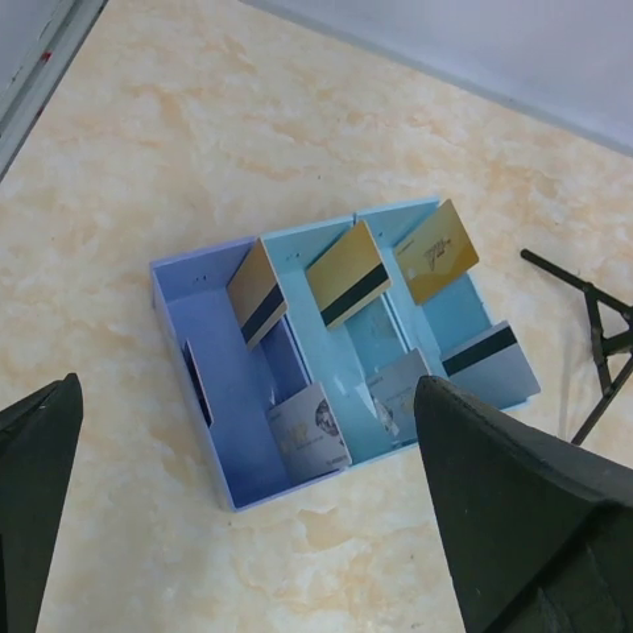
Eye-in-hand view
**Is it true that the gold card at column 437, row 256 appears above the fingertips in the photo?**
Yes.

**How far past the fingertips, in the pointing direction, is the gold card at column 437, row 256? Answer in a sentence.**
The along-axis distance from the fingertips to the gold card at column 437, row 256 works out to 242 millimeters.

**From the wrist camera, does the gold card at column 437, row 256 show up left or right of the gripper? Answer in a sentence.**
In the photo, the gold card at column 437, row 256 is found to the right of the gripper.

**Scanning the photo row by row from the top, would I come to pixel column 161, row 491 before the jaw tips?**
No.

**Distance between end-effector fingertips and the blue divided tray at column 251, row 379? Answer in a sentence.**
The gap between the jaw tips and the blue divided tray at column 251, row 379 is about 286 millimeters.

